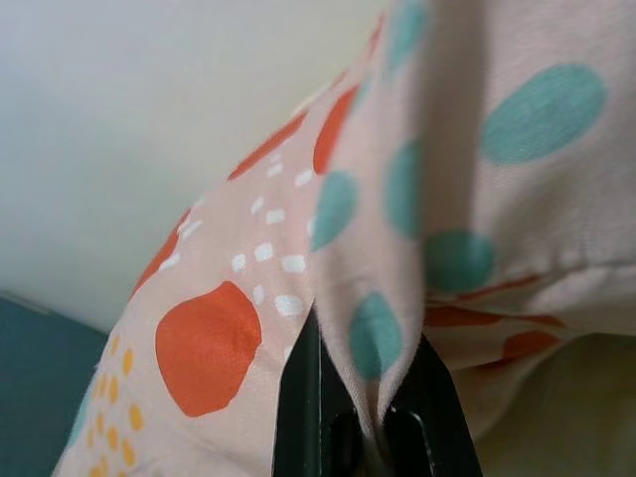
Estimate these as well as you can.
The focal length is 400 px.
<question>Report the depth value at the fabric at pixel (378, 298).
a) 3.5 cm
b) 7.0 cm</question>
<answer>b</answer>
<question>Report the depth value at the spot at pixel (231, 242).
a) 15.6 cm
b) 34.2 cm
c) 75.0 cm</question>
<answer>a</answer>
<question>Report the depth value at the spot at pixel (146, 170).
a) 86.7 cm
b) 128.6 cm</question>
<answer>a</answer>
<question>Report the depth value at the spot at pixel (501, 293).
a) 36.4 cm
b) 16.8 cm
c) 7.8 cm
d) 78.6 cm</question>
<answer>c</answer>
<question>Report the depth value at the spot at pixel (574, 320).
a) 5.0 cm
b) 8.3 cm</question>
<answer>b</answer>
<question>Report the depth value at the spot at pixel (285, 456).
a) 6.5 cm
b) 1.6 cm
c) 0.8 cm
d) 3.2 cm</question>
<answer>a</answer>
